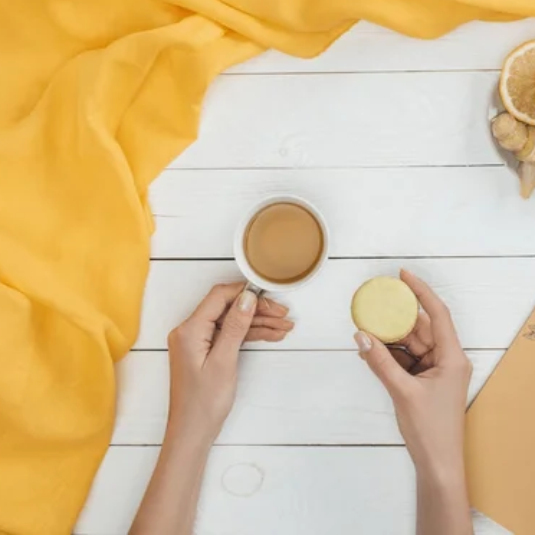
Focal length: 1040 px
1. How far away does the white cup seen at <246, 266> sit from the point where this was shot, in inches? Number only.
36.1
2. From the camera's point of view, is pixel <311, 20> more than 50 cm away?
Yes.
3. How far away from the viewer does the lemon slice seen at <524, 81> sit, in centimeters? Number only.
92.1
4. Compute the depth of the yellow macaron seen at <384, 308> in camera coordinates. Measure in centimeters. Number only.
91.4
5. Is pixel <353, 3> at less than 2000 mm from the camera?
Yes.
